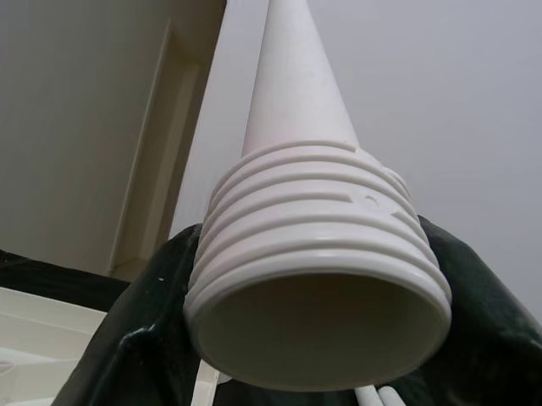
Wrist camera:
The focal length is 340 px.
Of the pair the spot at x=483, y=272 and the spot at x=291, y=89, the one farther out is the spot at x=291, y=89.
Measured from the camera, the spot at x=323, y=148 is 67mm away.
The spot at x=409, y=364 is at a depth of 66mm.
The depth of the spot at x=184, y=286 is 65mm.
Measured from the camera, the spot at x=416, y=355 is 65mm away.
